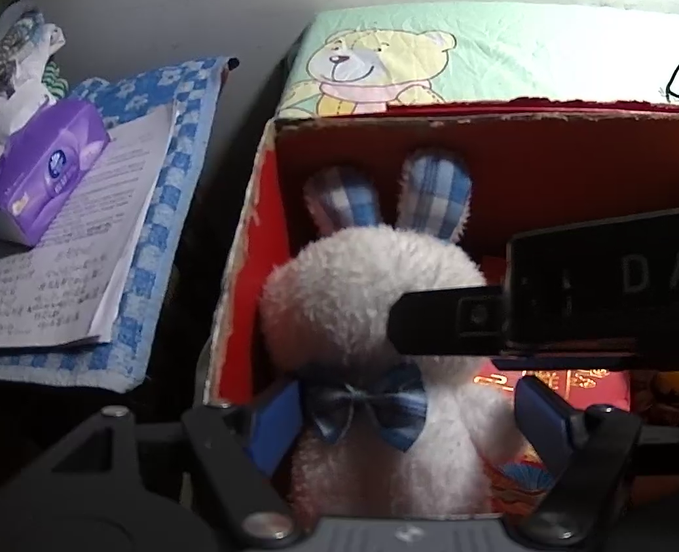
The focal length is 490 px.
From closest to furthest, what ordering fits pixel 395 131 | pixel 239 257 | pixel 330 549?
1. pixel 330 549
2. pixel 239 257
3. pixel 395 131

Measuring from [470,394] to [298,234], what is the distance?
0.367 ft

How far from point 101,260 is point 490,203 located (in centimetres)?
30.5

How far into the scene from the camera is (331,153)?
0.662 feet

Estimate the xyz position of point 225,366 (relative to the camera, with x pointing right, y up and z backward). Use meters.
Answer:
(-0.033, -0.026, -0.137)

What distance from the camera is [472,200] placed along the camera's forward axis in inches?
8.58

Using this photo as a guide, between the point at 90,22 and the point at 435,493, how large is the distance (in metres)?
0.738

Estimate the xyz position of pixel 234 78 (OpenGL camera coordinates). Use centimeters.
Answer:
(-15.9, 28.2, -65.8)

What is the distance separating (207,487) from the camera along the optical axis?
0.243ft

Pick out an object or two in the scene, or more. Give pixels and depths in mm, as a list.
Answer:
- open red cardboard box (530,157): 196 mm
- white plush rabbit (372,288): 138 mm
- purple tissue pack (38,170): 390 mm
- notebook (71,249): 388 mm

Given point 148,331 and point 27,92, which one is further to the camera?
point 27,92

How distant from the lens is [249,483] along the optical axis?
0.074 metres

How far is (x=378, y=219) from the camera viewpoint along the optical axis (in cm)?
20.3

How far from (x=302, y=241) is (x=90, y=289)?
0.726 ft

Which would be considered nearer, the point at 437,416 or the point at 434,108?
the point at 437,416

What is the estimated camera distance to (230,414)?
0.346 feet

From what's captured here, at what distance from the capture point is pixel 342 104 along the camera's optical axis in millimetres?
421

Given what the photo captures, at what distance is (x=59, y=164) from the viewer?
412 mm
